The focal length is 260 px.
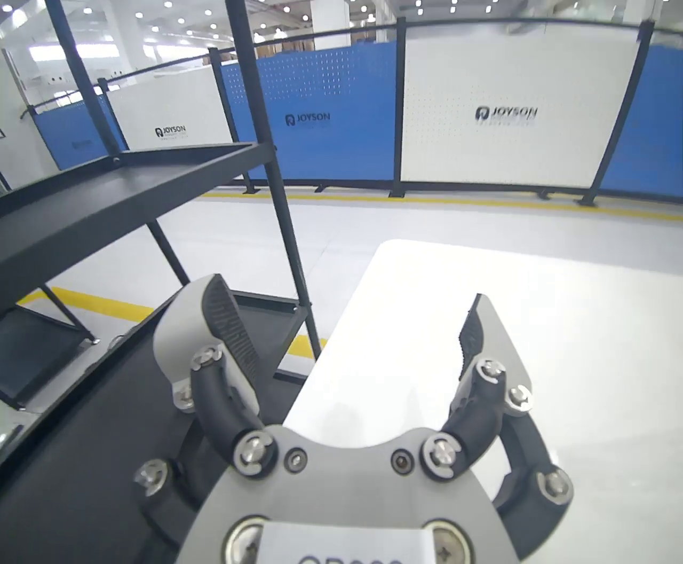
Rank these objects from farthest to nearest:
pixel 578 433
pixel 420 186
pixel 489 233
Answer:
pixel 420 186
pixel 489 233
pixel 578 433

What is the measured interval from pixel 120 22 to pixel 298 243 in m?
4.641

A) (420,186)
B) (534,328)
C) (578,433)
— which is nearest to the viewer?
(578,433)

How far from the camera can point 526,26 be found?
4.529 ft

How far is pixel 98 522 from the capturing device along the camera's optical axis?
29.6 cm

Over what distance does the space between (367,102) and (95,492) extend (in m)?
2.282

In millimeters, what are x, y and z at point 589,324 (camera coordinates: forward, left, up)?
(254, -253, -45)

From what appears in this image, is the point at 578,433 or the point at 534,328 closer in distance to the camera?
the point at 578,433

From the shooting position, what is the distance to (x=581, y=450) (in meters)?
0.169

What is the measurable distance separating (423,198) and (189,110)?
2077 mm

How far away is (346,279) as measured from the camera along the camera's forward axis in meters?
1.368

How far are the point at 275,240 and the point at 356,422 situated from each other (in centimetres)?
163.0

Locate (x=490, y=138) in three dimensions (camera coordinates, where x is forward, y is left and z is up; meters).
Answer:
(1.806, -1.031, 1.051)

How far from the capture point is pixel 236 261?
1.530 metres

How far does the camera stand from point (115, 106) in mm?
2057

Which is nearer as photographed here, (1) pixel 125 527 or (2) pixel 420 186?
(1) pixel 125 527

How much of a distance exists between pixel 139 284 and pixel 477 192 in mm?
2454

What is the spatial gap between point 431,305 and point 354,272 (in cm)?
111.8

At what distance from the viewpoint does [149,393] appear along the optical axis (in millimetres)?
452

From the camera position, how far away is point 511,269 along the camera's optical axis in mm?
332

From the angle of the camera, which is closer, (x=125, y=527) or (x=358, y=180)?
(x=125, y=527)

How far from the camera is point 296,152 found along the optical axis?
2187 mm

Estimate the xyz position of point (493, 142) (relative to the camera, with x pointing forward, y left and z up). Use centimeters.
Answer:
(181.7, -106.0, 102.2)
